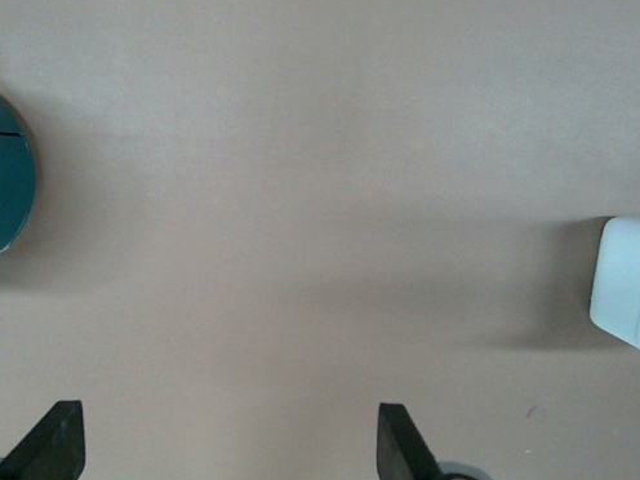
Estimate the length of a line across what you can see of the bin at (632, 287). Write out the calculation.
Actual span: about 14.4 cm
Edge pixels: (630, 217), (630, 343)
Span in pixels = 343 - 217 = 126 px
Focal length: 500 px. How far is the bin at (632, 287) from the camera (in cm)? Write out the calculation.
Distance from the camera = focal length * actual span / span in pixels = 500 * 14.4 / 126 = 57.1 cm
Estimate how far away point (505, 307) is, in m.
0.630
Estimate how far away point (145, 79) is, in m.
0.584
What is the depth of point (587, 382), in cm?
64.8
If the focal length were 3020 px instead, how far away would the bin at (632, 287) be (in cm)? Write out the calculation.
Distance from the camera = focal length * actual span / span in pixels = 3020 * 14.4 / 126 = 345.1 cm
